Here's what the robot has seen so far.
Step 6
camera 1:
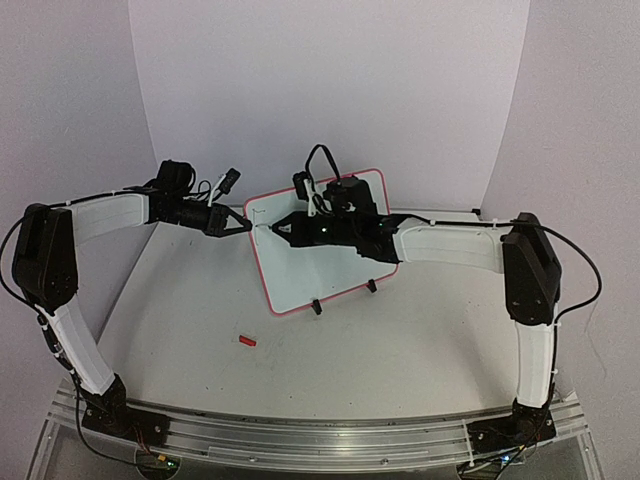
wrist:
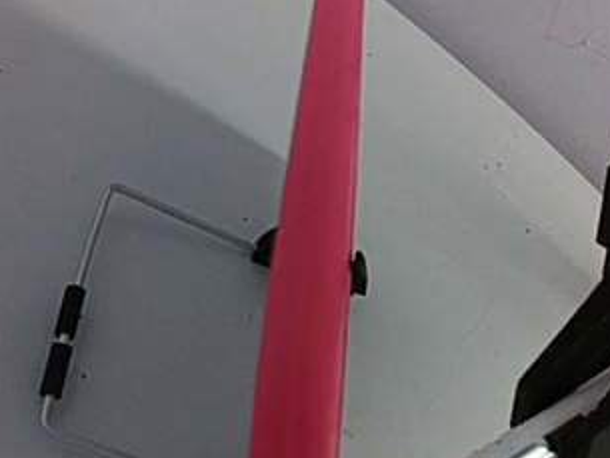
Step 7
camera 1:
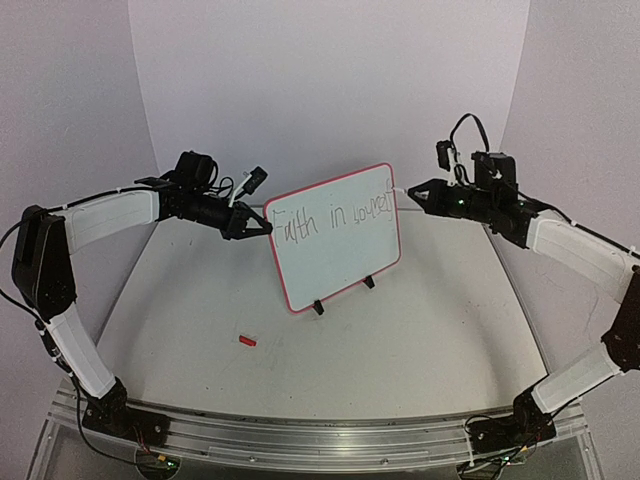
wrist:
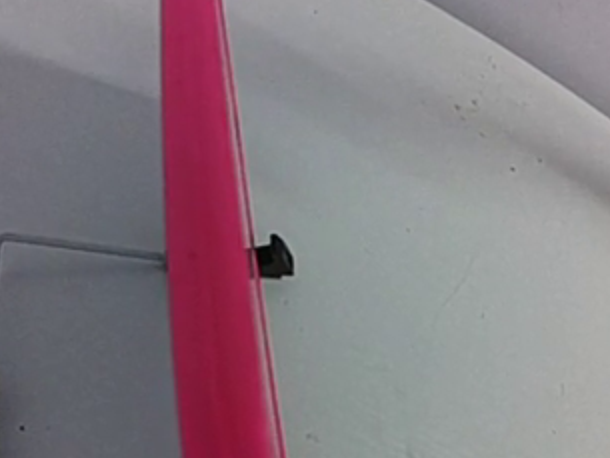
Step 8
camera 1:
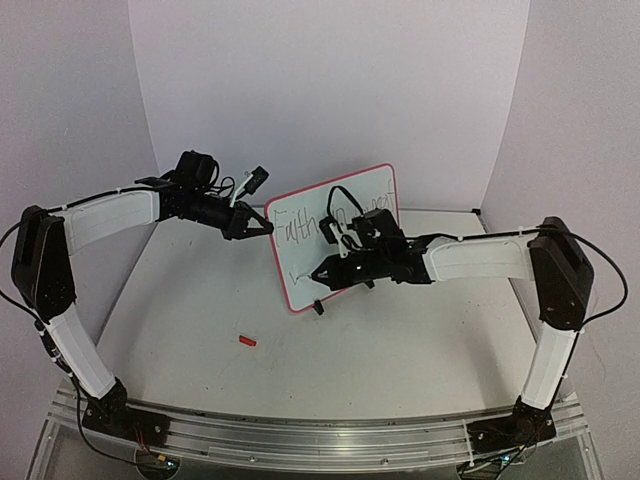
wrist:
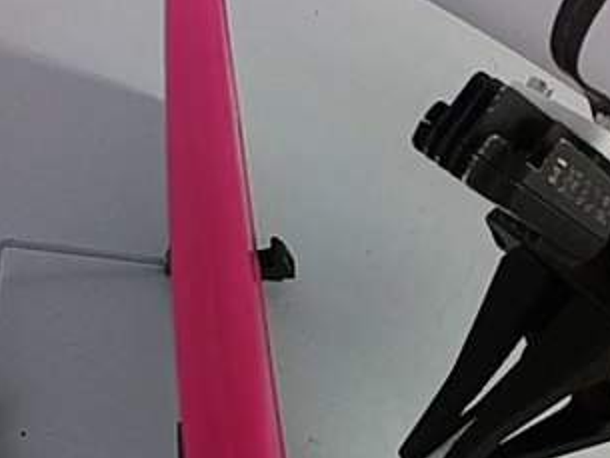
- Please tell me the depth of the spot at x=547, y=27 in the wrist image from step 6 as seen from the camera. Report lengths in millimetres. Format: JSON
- {"estimate_mm": 716}
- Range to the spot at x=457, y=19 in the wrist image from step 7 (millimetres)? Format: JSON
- {"estimate_mm": 693}
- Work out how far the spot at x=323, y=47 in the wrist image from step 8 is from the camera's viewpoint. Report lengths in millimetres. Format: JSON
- {"estimate_mm": 573}
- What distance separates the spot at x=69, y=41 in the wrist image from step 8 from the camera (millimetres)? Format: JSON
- {"estimate_mm": 483}
